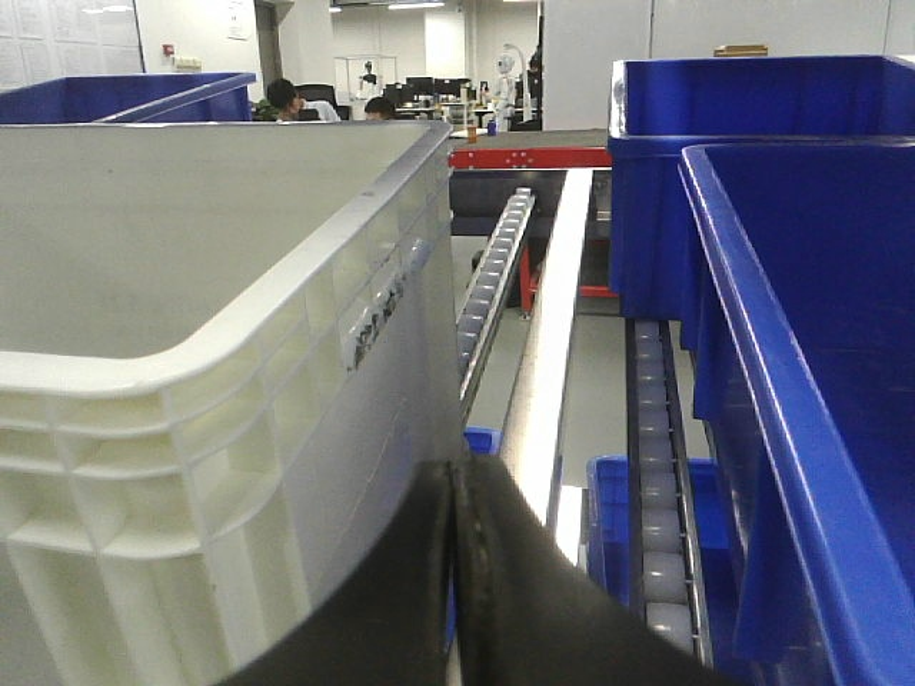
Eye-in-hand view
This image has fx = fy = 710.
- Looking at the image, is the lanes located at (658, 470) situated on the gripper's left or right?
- Right.
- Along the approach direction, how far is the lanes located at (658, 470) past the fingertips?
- About 30.4cm.
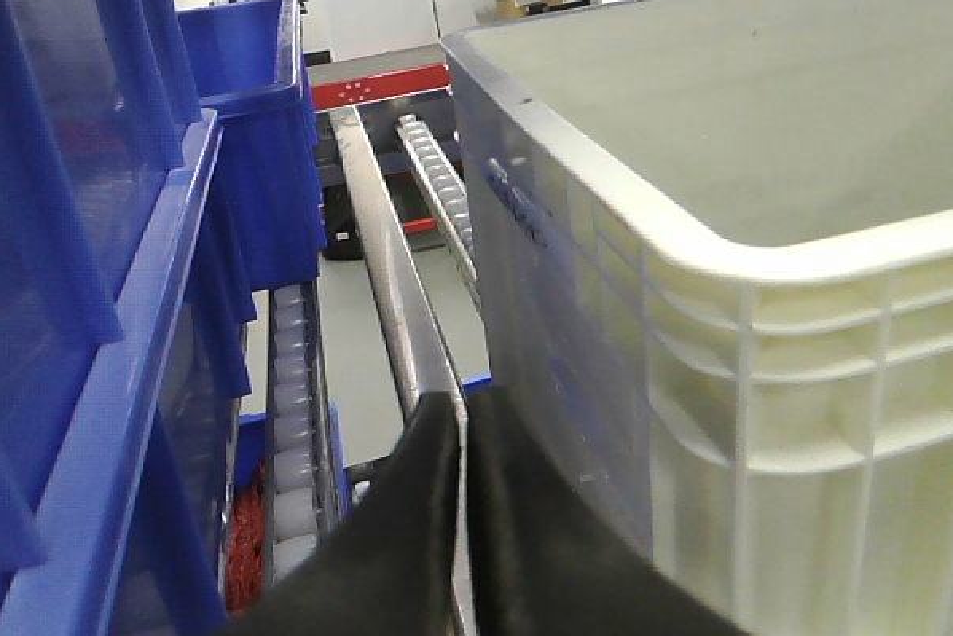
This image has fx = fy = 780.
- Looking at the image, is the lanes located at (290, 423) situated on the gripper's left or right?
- Left.
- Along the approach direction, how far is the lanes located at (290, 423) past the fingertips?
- About 32.4cm.
